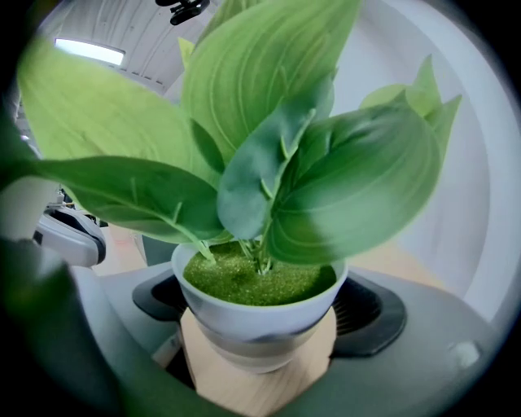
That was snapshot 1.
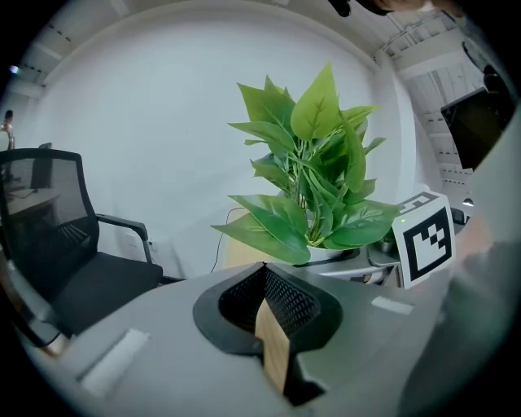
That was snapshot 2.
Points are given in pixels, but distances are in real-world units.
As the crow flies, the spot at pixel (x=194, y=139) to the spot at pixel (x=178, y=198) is 0.37 metres.
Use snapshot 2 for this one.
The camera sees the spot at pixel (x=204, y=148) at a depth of 0.63 metres.
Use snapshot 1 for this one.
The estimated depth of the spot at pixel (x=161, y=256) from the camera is 0.19 metres.
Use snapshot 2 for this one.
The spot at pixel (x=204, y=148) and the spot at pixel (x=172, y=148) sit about 0.20 metres from each other.
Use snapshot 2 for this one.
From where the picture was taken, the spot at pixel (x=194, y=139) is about 0.60 metres away.
